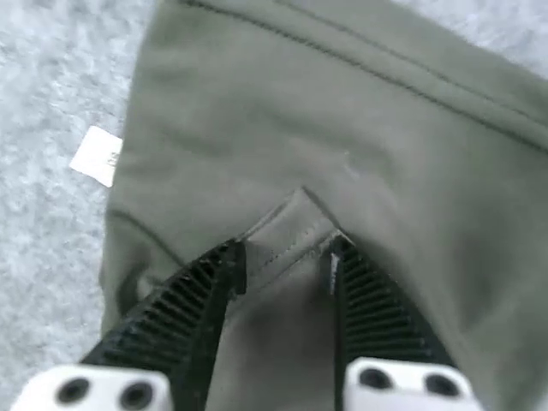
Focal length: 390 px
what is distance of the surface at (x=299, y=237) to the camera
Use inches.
5.4 in

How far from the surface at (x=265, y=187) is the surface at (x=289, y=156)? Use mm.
15 mm

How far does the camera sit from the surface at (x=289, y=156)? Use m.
0.143 m

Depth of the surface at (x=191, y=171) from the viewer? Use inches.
5.7 in

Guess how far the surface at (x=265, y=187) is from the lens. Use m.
0.145 m

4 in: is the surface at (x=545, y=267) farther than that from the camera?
yes

